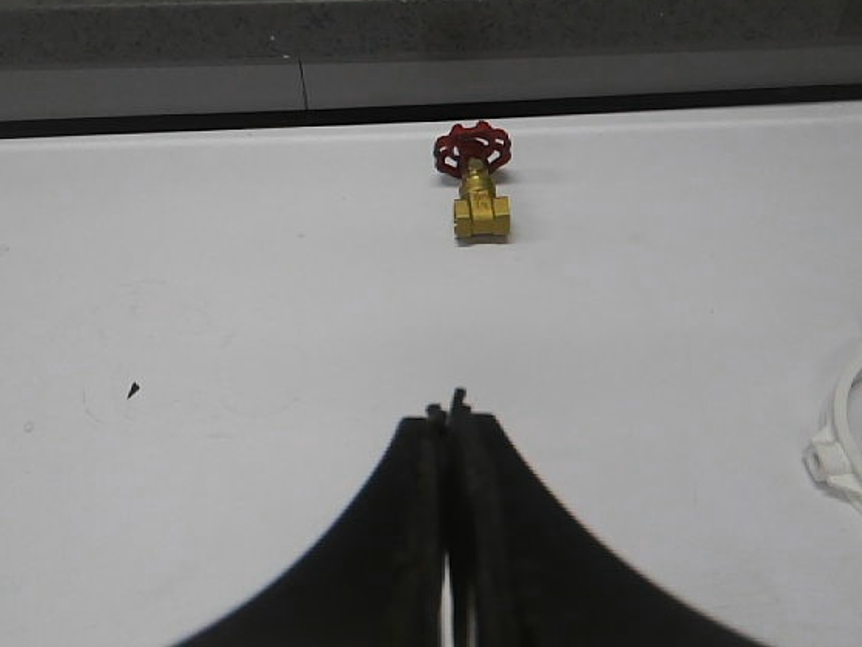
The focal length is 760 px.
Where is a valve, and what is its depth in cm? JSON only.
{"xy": [475, 152], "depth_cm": 49.0}
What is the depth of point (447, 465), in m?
0.114
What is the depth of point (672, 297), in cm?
44.5
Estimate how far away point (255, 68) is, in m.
0.523
